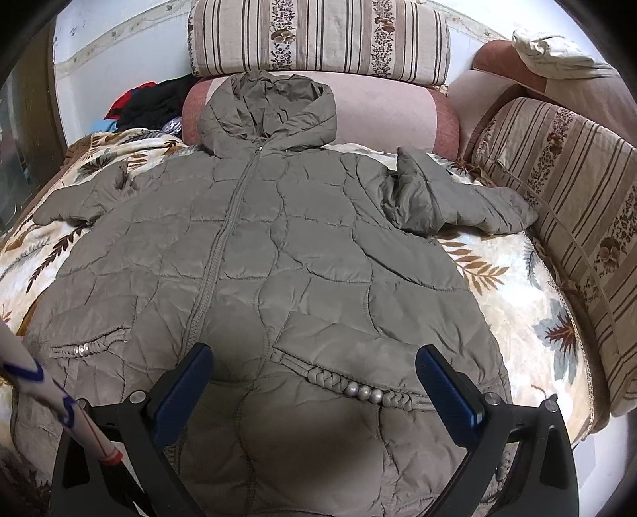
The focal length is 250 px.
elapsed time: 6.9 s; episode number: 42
How far does the camera sit from point [262, 168] in cm? Just the number.

37.8

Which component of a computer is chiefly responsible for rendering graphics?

The graphics processing unit (GPU)

Point [266, 121] vs the quilted coat at [278, 254], which is nearer the lens?

quilted coat at [278, 254]

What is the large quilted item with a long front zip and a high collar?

It is a puffer jacket.

Estimate the distance between the camera and the leaf-print blanket at [518, 286]. Give it in cm. Just the number.

27.8

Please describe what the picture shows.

A quilted garment is spread out on a leaf-patterned fabric, surrounded by striped and plain cushions, with a black two-jawed gripper in the foreground.

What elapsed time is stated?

6.9 s

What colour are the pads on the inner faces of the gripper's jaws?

The pads on the gripper's jaws are dark blue.

